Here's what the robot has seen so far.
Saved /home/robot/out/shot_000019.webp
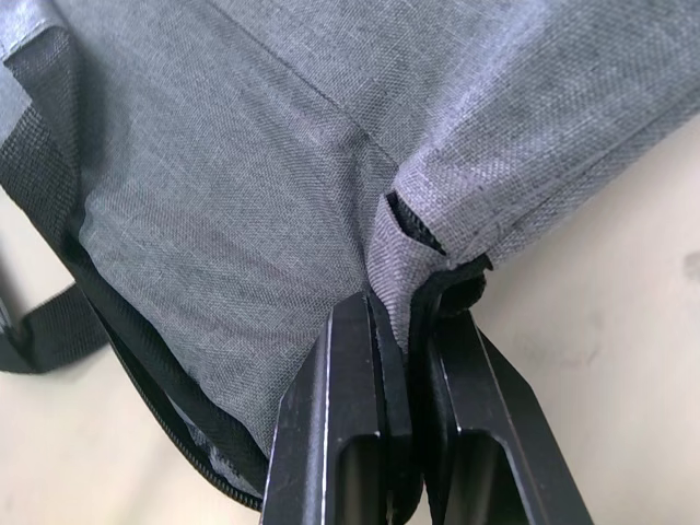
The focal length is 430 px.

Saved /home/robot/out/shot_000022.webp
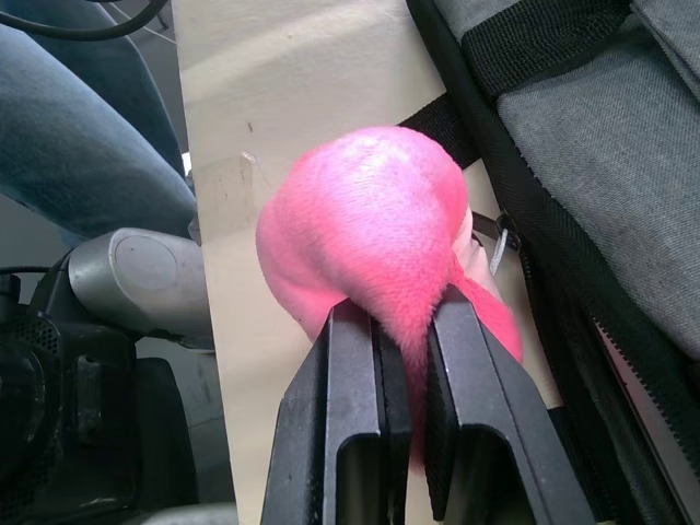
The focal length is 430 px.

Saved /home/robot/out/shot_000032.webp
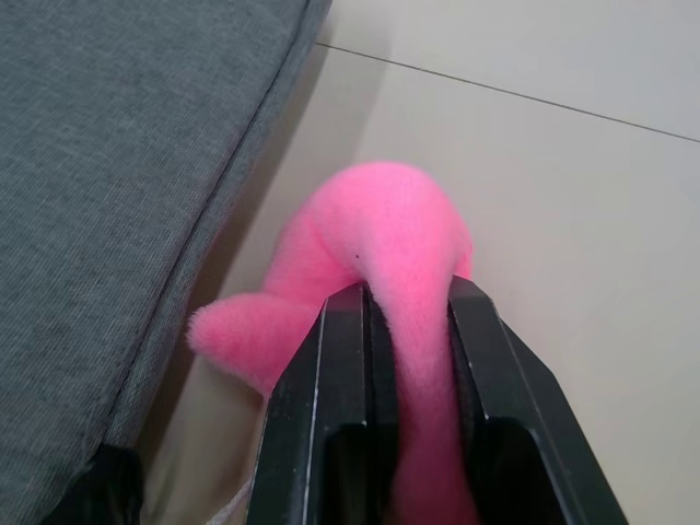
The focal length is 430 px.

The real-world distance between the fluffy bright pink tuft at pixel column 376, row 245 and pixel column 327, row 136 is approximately 116 millimetres.
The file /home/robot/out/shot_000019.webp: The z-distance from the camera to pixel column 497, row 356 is 65 millimetres.
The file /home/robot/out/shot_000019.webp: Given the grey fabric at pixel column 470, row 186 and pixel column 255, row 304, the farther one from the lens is pixel column 255, row 304.
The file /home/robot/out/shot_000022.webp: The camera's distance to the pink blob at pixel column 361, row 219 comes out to 77 millimetres.
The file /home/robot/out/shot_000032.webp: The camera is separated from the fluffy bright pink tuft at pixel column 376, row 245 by 76 millimetres.
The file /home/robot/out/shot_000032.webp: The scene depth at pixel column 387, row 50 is 209 millimetres.
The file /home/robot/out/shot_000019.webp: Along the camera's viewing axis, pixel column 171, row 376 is 108 millimetres out.
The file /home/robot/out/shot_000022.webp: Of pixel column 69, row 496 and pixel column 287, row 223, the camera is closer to pixel column 287, row 223.
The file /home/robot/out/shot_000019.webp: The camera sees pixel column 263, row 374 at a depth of 99 millimetres.
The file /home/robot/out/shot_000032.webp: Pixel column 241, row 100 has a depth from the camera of 132 millimetres.
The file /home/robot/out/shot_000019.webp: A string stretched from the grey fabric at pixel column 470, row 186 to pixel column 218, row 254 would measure 68 millimetres.
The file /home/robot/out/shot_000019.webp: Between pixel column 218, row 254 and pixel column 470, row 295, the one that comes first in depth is pixel column 470, row 295.
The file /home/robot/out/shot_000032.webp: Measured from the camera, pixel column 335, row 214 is 92 millimetres away.
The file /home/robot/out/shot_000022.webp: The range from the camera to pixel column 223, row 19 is 238 millimetres.
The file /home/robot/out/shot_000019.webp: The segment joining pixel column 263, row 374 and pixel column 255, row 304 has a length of 16 millimetres.
